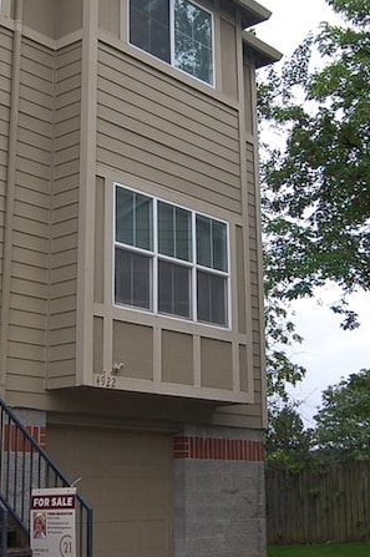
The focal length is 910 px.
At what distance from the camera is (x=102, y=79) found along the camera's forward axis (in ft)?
34.5

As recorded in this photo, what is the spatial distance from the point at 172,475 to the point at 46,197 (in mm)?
3725

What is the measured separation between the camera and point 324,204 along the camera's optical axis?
25.2 m

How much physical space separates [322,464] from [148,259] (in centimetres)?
1022

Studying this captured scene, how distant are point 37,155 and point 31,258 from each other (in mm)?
1240

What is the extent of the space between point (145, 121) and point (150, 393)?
10.7 feet

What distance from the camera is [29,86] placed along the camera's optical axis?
10.3 m

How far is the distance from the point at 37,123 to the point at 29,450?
3.66m

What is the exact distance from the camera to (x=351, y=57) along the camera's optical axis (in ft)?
79.2

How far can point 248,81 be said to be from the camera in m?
13.4

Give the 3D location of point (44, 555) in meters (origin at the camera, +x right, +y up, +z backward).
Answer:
(-1.12, -2.20, -7.41)

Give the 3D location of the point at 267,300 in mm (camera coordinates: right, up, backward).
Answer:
(2215, -592, -24695)

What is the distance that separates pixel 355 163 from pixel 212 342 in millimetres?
14293

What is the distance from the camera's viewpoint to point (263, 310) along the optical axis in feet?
41.0

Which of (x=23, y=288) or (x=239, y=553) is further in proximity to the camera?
(x=239, y=553)

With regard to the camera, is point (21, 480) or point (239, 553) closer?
point (21, 480)

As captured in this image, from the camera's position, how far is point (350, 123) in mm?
24274

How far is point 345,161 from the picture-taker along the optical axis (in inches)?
969

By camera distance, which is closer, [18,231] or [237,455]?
[18,231]

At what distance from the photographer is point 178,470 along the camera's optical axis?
1125 cm

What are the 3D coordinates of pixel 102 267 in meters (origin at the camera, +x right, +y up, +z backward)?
(-0.89, 0.13, -9.88)
